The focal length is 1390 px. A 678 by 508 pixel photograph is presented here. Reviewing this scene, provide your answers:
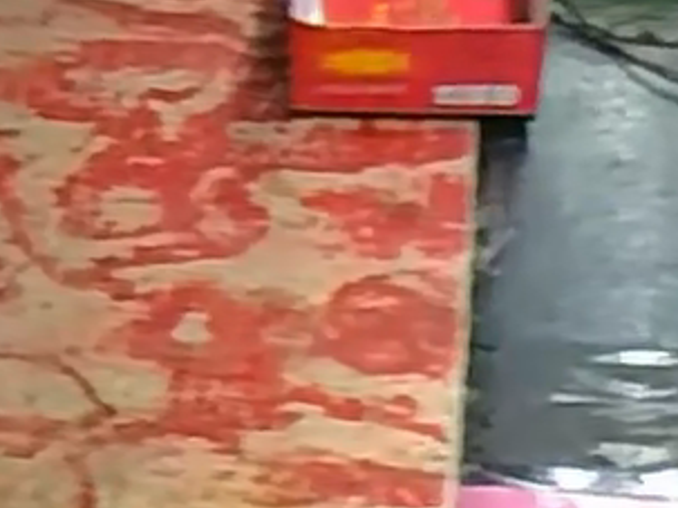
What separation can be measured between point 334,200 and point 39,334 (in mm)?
251

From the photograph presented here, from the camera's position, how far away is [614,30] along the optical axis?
4.193ft

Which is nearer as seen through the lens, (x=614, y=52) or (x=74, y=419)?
(x=74, y=419)

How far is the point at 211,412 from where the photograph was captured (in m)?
0.901

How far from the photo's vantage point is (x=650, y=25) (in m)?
1.274

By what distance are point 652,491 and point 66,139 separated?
1.857 feet

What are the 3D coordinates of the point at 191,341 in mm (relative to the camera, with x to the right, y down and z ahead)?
(-102, 60, 955)

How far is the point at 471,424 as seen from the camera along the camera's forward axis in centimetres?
91.0

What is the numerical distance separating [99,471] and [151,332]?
0.412 ft

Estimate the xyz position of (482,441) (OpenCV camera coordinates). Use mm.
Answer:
(92, 122, 901)

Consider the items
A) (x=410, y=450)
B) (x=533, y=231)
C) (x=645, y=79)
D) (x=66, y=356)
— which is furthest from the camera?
(x=645, y=79)

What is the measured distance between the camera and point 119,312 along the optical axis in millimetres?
988

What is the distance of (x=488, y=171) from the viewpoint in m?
1.114

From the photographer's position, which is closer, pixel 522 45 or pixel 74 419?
pixel 74 419

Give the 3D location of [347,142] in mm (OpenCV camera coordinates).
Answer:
(7, -91, 1131)

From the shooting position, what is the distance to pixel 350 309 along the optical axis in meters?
0.971

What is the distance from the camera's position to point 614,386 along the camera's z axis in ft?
3.064

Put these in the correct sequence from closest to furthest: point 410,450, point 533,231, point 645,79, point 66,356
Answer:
1. point 410,450
2. point 66,356
3. point 533,231
4. point 645,79

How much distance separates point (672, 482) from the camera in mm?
864

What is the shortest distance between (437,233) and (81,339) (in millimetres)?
272

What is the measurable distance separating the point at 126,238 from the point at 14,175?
13.3 centimetres

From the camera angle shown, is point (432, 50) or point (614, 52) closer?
point (432, 50)

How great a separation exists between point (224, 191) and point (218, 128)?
0.282 feet
